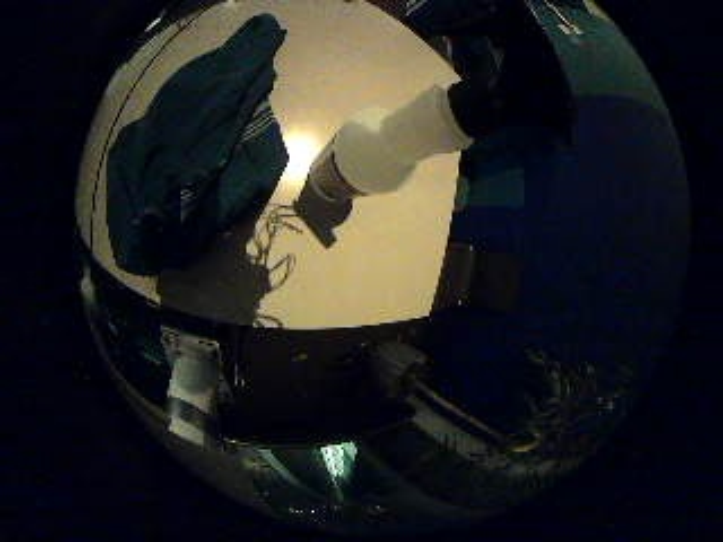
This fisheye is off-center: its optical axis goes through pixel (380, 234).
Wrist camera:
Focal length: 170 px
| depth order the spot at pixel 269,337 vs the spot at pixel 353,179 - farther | the spot at pixel 269,337 |
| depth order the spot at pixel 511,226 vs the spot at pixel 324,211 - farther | the spot at pixel 511,226 |
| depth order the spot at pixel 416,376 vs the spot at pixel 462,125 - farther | the spot at pixel 416,376 |
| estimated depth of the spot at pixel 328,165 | 0.156 meters |
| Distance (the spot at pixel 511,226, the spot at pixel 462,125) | 1.359 meters |
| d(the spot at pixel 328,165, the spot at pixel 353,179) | 0.035 meters |
